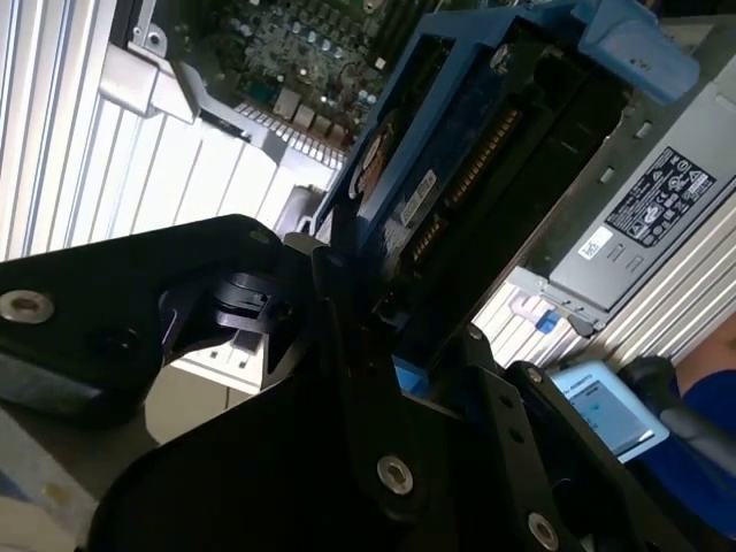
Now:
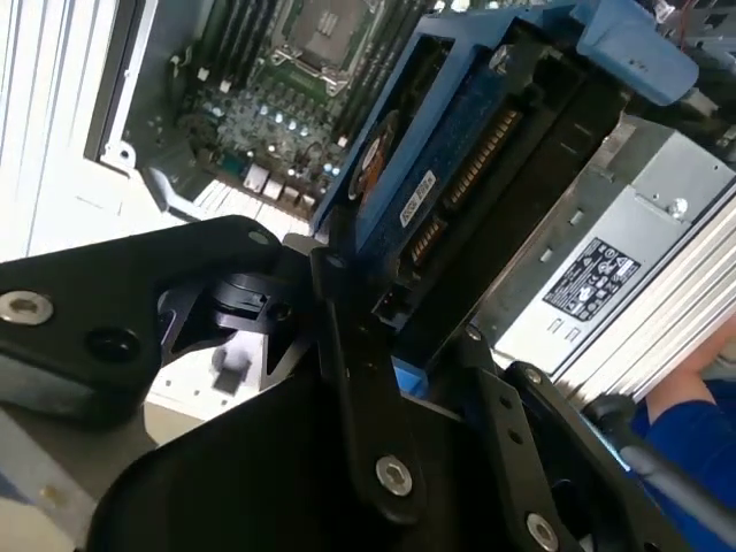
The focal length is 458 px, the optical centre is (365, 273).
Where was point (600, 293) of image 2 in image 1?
[668, 214]
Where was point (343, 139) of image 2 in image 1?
[381, 61]
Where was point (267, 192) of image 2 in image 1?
[298, 119]
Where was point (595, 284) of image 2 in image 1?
[663, 203]
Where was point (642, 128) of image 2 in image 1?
[720, 25]
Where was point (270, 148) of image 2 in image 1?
[302, 72]
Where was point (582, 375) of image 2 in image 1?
[620, 334]
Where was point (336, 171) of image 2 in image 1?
[371, 99]
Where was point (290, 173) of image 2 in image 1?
[322, 99]
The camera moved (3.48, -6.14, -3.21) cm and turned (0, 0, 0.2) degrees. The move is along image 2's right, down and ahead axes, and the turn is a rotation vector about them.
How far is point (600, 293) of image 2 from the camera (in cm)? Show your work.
Match in image 1: (668, 214)
Lens distortion: small
With the camera's turn undone = (668, 214) rotated by (0, 0, -0.2) degrees = (668, 213)
Disparity in y = 213 − 293 = -80 px
Pixels from centre = 213 − 273 = -60 px
Depth = (focal length × move down − pixels from centre × move ahead) / disparity = (458 × (-6.14) − (-60) × (-3.21)) / (-80) = (-2812.12 − 192.6) / (-80) = -3004.72 / (-80) = 37.6 cm
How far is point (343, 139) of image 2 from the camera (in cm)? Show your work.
Match in image 1: (381, 61)
Lens distortion: small
With the camera's turn undone = (381, 61) rotated by (0, 0, -0.2) degrees = (380, 61)
Disparity in y = 61 − 139 = -78 px
Pixels from centre = 61 − 273 = -212 px
Depth = (focal length × move down − pixels from centre × move ahead) / disparity = (458 × (-6.14) − (-212) × (-3.21)) / (-78) = (-2812.12 − 680.52) / (-78) = -3492.64 / (-78) = 44.8 cm
